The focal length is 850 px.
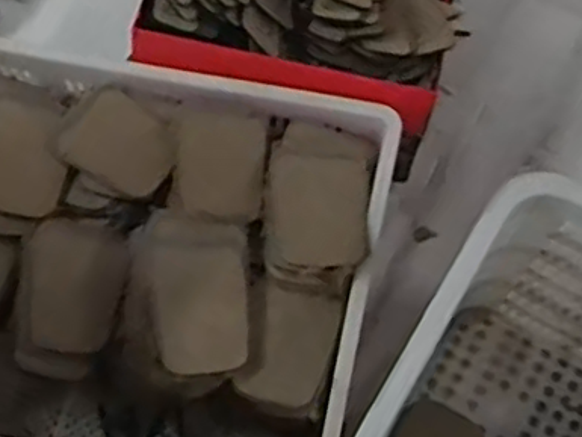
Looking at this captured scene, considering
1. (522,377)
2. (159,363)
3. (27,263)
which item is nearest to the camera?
(159,363)

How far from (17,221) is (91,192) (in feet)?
0.266

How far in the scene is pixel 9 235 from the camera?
0.868 m

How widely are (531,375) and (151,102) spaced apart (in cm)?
51.6

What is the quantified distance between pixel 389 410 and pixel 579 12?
29.66 inches

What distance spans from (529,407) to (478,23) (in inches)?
20.33

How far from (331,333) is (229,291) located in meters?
0.105

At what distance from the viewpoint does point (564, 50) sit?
3.730ft

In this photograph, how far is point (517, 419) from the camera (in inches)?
36.75

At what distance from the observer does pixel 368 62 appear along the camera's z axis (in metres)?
0.925

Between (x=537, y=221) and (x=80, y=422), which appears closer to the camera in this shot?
(x=537, y=221)

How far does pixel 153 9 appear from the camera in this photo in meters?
0.897

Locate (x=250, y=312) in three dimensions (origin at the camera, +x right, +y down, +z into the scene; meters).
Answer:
(-0.039, 0.090, 0.808)

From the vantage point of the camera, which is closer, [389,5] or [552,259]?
[552,259]

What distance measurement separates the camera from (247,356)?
30.32 inches

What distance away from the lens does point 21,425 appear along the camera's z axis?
0.908 meters

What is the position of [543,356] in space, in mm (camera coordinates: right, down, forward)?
(284, 156, 954)

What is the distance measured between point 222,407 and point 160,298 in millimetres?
235

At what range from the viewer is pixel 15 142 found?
880mm

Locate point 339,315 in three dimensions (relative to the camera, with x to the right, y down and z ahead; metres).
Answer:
(0.045, 0.092, 0.797)

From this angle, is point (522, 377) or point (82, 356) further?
point (522, 377)

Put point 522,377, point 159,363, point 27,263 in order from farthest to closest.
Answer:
point 522,377 → point 27,263 → point 159,363

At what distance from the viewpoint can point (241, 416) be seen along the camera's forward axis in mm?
926
